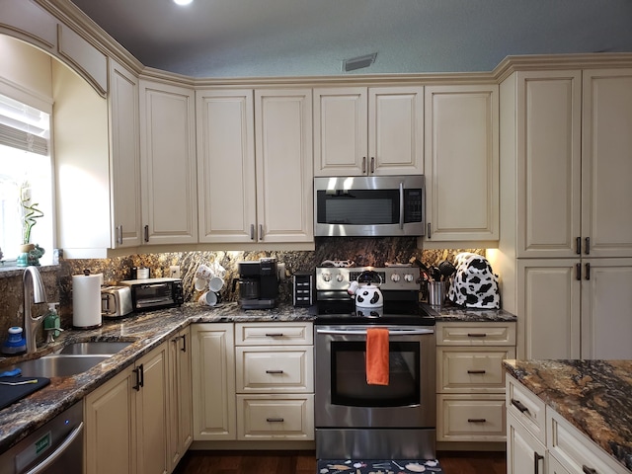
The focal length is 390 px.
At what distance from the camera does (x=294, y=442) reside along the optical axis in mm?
2564

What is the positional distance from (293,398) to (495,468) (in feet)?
4.24

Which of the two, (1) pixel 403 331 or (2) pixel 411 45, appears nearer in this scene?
(1) pixel 403 331

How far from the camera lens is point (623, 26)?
282cm

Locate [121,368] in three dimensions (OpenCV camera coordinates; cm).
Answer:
(-79, 54, 160)

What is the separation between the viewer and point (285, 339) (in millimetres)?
2480

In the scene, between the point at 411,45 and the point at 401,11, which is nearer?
the point at 401,11

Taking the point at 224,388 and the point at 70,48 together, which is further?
the point at 224,388

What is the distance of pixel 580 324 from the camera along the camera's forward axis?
2.41 metres

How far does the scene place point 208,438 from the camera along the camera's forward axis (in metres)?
2.51

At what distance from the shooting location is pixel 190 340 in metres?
2.46

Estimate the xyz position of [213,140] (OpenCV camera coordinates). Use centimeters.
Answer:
(-71, -67, 271)

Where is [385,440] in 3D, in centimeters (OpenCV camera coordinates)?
(43, 126, 243)

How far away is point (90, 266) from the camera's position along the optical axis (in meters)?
2.44

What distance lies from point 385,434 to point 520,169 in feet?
6.05

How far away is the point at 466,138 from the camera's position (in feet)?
8.75

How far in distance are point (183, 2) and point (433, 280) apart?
7.82 ft

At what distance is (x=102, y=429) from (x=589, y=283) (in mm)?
2690

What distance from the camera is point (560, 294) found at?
241 centimetres

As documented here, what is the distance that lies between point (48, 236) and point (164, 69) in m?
1.59

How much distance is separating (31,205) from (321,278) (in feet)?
5.85

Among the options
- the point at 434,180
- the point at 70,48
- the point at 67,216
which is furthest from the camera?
the point at 434,180

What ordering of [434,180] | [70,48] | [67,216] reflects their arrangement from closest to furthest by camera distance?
[70,48] < [67,216] < [434,180]
